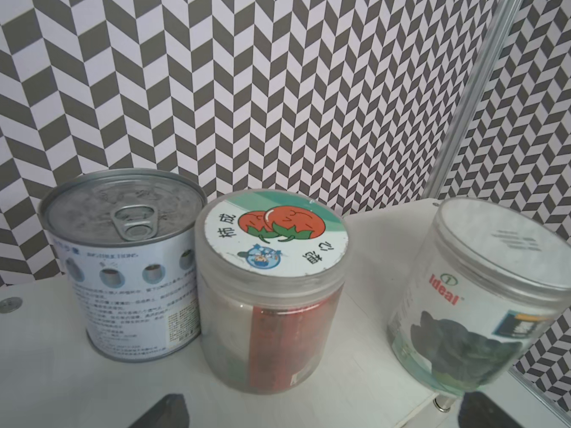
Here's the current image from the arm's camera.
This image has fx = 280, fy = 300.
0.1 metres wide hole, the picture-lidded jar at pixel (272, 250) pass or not Yep.
